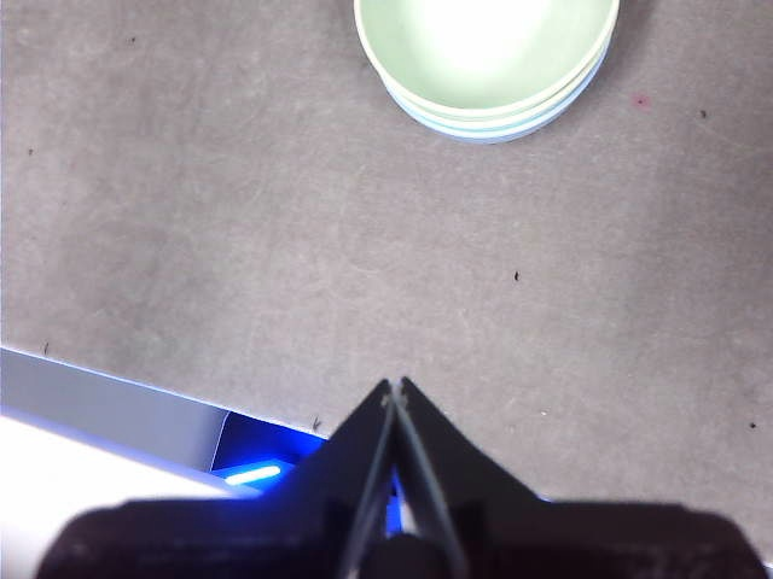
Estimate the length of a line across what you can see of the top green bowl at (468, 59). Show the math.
Physical span: about 11.5 cm
Edges: (368, 59), (592, 59)
Apparent span = 592 - 368 = 224 px
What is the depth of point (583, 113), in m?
0.349
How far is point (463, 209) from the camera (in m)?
0.359
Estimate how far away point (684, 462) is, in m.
0.316
